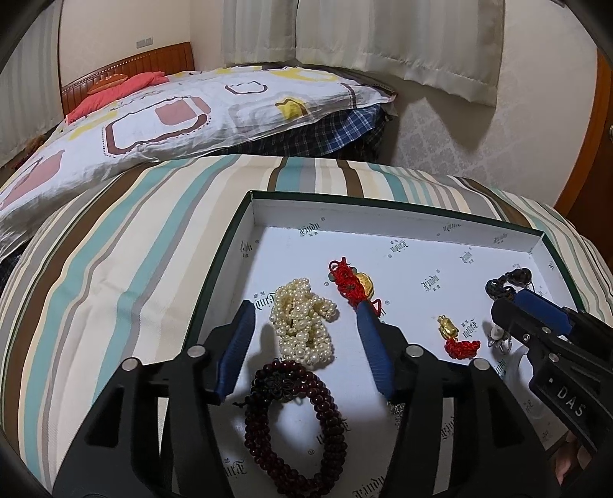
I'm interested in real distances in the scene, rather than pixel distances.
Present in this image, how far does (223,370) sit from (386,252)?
15.3 centimetres

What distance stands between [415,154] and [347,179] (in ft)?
2.417

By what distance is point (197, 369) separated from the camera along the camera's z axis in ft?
0.215

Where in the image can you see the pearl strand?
(305, 324)

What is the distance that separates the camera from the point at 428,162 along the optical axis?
2.574ft

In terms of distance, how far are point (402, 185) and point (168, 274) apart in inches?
9.90

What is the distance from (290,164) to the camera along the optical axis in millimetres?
317

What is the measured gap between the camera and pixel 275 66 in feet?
3.089

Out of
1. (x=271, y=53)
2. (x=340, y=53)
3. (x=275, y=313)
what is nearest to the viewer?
(x=275, y=313)

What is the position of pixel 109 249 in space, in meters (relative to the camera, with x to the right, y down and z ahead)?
(-0.190, 0.003, 0.170)

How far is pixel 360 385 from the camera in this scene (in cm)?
11.4

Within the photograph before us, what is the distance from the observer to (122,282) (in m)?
0.147

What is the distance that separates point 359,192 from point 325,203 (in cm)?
7.0

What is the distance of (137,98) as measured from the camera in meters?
0.673

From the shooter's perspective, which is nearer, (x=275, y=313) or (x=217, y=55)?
(x=275, y=313)

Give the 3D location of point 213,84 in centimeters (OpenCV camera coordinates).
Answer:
(-28.7, -50.2, 56.2)

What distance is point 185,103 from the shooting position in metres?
0.454

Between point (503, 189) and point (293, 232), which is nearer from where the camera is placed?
point (293, 232)
